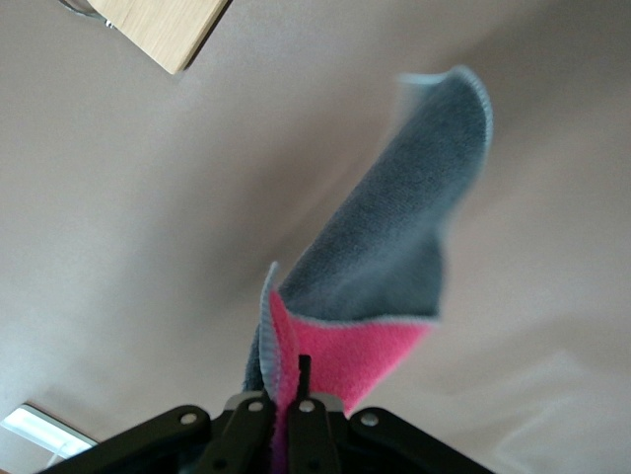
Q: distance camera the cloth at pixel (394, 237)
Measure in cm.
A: The depth is 30.0 cm.
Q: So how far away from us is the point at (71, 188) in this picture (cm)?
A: Its depth is about 42.6 cm.
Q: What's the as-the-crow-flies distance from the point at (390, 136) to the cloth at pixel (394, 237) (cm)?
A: My estimate is 10.7 cm.
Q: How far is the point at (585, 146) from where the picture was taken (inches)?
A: Roughly 13.2 in from the viewpoint.
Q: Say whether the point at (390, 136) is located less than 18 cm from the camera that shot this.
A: no
